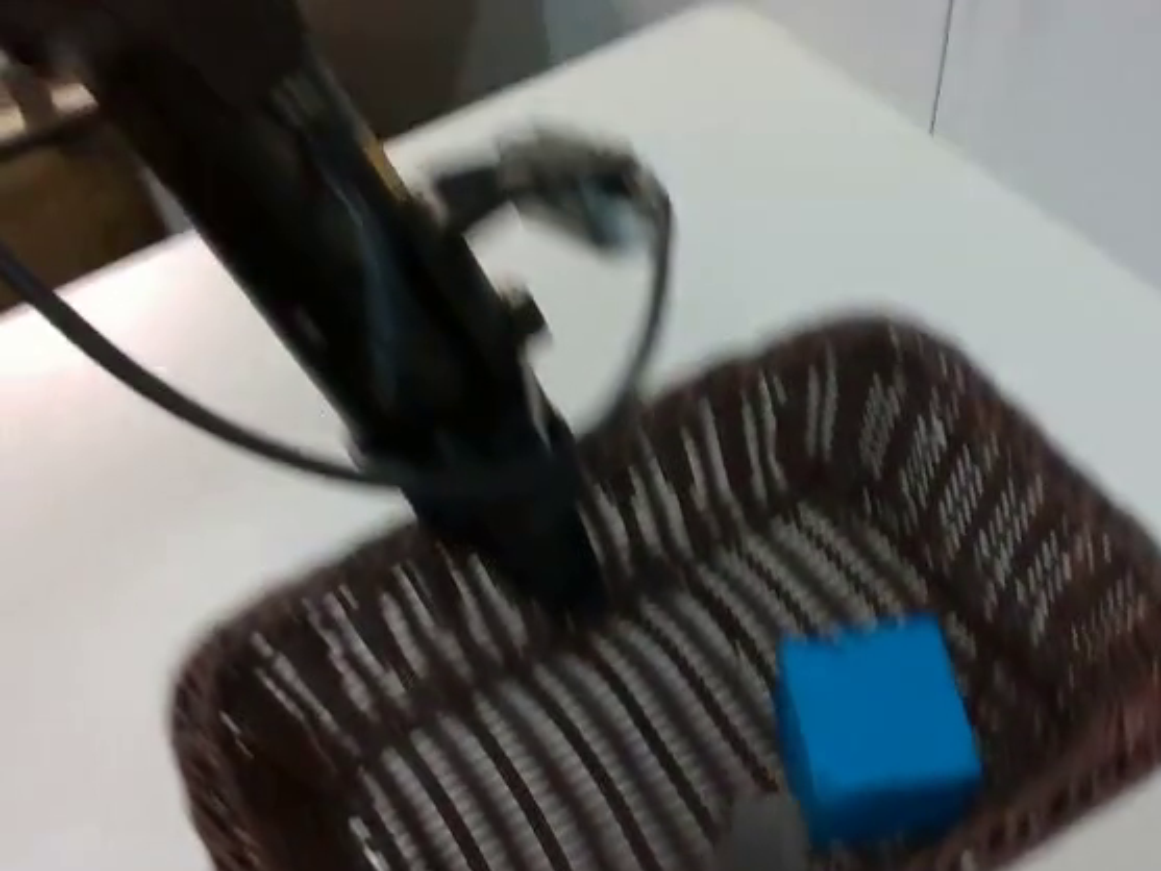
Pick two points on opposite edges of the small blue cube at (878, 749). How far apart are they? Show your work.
Actual size ~ 8.1 cm
Endpoints: (859, 632), (894, 838)
Size in the image = sqrt((894 - 859)**2 + (838 - 632)**2) = 209 px
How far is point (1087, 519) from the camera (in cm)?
47.8
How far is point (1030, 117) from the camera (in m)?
0.76
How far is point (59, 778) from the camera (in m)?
0.57
